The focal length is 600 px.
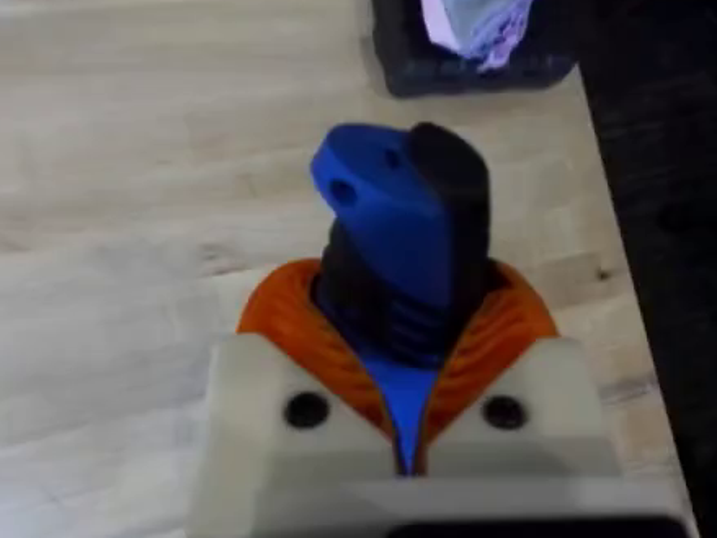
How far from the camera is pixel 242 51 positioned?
1.762 feet

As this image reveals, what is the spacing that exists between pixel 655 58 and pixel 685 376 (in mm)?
913

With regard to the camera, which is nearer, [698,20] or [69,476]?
[69,476]

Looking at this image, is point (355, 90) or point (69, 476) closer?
point (69, 476)

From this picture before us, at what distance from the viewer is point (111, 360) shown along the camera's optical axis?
1.569 ft

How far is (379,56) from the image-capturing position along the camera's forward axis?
548mm

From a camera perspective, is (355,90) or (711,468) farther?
(711,468)

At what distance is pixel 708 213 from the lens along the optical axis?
161.5cm

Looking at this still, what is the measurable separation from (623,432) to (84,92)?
56.4cm

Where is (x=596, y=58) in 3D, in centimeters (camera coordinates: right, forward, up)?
(67.5, 164.5, 59.8)

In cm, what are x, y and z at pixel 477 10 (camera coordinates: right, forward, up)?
(8.9, 43.9, 19.3)

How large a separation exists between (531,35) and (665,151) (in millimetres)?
1338

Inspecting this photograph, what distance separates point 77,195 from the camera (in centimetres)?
49.2

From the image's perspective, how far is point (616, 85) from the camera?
1638 millimetres

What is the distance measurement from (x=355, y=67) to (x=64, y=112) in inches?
9.78

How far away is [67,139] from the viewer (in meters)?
0.497

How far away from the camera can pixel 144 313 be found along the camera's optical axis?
0.488 m
